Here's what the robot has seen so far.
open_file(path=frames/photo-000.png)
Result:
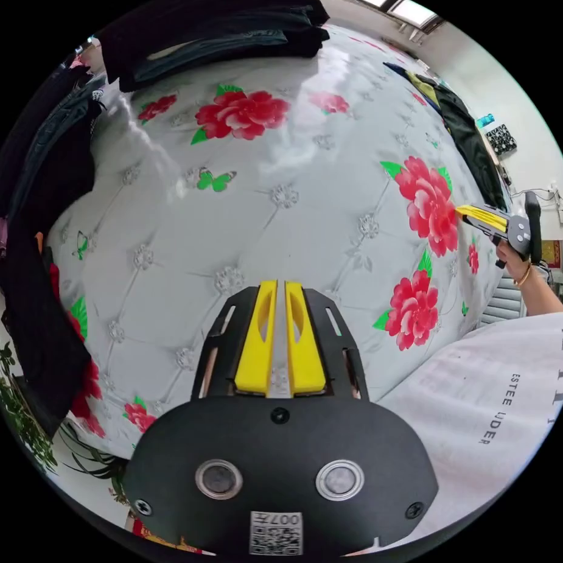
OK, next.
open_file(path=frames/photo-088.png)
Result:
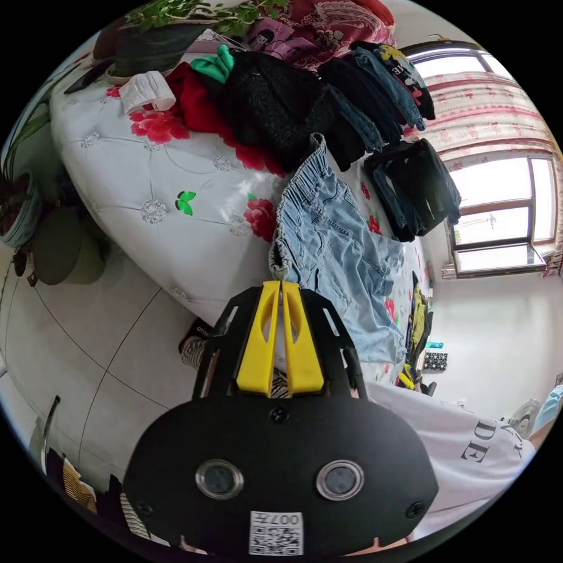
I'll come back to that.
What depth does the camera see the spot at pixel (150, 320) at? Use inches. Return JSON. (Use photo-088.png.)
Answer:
{"answer_in": 29.7}
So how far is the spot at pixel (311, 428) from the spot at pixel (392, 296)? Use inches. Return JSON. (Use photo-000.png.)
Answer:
{"answer_in": 8.9}
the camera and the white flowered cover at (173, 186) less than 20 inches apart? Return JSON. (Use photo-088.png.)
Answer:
{"answer": true}
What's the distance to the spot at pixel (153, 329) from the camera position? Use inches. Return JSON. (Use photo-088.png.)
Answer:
{"answer_in": 29.8}
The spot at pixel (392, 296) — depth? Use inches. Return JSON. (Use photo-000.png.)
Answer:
{"answer_in": 8.4}
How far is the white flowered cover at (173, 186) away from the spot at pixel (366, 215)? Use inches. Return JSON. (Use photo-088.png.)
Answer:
{"answer_in": 23.9}
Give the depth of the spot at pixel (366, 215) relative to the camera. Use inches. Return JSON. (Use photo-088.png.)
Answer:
{"answer_in": 22.2}
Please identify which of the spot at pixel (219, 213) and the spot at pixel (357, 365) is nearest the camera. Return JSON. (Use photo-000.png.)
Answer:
{"answer": "spot at pixel (357, 365)"}
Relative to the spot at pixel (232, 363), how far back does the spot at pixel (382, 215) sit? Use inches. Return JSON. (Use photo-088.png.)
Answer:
{"answer_in": 25.5}
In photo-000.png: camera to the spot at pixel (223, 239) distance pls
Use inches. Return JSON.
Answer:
{"answer_in": 7.3}
